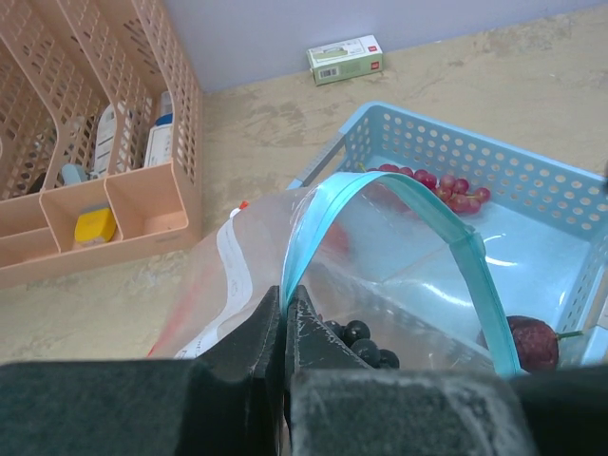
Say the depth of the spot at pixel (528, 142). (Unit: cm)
About 47.5 cm.
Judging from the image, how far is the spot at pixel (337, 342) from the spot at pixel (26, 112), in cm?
About 66.7 cm.
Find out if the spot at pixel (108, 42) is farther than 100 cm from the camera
No.
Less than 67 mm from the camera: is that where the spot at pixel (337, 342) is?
No.
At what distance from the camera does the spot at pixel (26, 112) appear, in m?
About 0.552 m.
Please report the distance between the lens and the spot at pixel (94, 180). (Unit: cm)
About 42.9 cm.
